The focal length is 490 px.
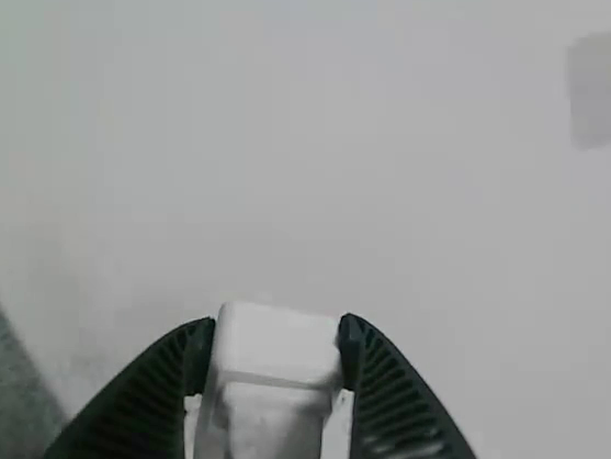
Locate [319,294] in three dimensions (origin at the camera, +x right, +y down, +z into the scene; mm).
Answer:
(9, 42, 313)

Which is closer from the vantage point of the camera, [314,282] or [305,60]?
[305,60]

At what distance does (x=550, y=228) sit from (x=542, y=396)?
0.13 meters

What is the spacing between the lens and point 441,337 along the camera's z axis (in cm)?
33.5

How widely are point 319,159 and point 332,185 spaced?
1.7 cm

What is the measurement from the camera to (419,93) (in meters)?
0.29

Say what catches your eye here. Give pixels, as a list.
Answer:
- white plug (266, 388)

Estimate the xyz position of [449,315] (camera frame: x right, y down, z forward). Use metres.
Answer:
(0.097, 0.058, 0.332)

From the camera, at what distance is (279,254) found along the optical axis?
30.2 centimetres

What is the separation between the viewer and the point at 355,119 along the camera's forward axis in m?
0.29

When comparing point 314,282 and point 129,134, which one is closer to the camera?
point 129,134

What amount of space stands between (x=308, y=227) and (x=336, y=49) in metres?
0.10

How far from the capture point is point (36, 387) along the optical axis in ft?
1.06

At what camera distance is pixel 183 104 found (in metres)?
0.28

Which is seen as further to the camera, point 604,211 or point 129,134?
point 604,211

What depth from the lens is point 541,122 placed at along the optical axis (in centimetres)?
30.7

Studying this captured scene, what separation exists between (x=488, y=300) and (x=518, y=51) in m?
0.16

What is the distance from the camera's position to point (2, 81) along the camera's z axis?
257 millimetres
